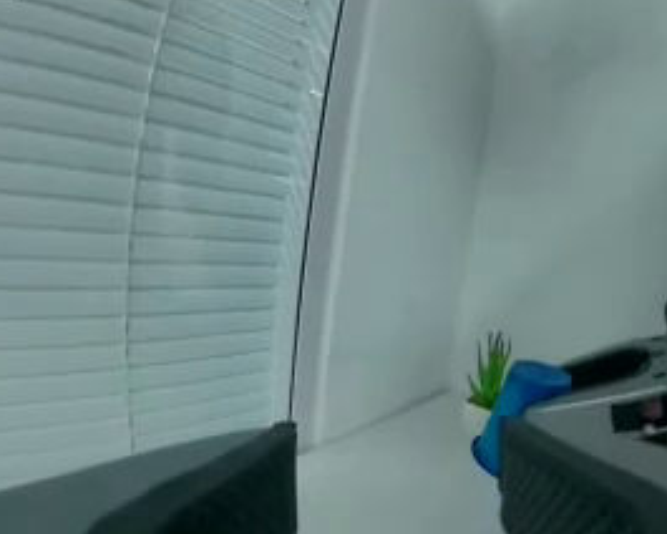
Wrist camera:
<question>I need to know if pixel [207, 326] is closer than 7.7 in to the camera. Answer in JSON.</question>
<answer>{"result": false}</answer>
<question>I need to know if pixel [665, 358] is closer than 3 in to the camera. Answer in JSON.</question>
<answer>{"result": false}</answer>
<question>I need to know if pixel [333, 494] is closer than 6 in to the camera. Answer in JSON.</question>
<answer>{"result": false}</answer>
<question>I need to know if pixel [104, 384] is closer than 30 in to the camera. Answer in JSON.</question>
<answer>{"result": true}</answer>
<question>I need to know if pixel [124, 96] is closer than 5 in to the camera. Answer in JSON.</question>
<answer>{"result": false}</answer>
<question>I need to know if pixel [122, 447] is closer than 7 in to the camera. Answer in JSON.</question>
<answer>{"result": false}</answer>
